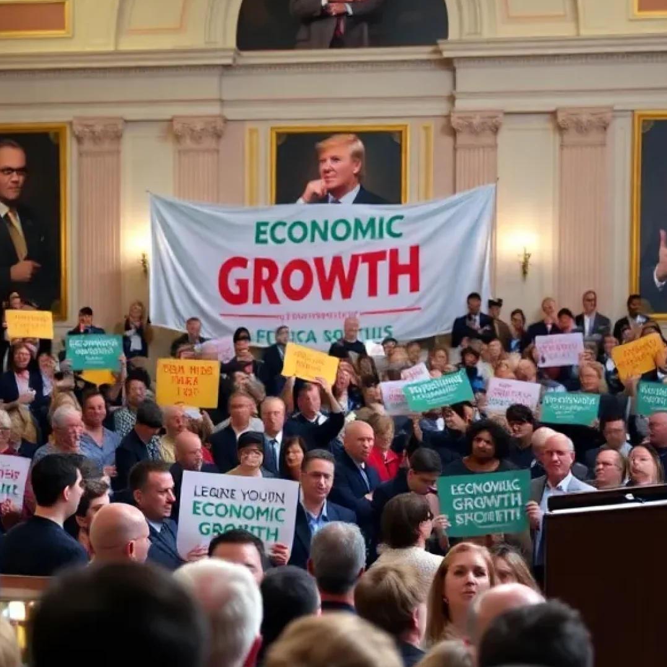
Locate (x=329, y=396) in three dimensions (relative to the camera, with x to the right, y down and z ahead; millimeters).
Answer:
(-33, 486, 10202)

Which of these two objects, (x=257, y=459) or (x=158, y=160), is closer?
(x=257, y=459)

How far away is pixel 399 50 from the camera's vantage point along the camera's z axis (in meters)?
18.1

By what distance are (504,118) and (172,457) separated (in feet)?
33.9

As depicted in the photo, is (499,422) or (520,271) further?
(520,271)

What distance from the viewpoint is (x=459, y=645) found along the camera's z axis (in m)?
2.87

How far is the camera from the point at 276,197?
18.5m

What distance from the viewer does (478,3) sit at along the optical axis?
18064 millimetres

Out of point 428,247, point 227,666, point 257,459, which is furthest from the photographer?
point 428,247

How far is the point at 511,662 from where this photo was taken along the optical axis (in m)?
2.42

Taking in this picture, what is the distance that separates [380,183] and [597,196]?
293cm

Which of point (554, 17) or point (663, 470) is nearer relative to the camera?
point (663, 470)

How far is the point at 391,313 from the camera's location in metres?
17.0

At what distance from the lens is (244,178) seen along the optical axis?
18571mm

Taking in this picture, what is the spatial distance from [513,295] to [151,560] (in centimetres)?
1253

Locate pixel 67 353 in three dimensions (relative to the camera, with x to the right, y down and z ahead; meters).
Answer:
(-2.77, 0.21, 13.73)

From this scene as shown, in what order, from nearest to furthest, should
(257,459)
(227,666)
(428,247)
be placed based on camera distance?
(227,666) < (257,459) < (428,247)

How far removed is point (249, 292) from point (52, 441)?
857 cm

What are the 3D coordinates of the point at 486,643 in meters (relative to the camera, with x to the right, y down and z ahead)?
(0.29, 0.58, 2.49)

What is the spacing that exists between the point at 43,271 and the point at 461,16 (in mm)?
6738

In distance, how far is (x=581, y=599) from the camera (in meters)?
3.65

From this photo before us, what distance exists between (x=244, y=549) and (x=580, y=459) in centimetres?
606

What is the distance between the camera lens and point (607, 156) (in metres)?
17.9
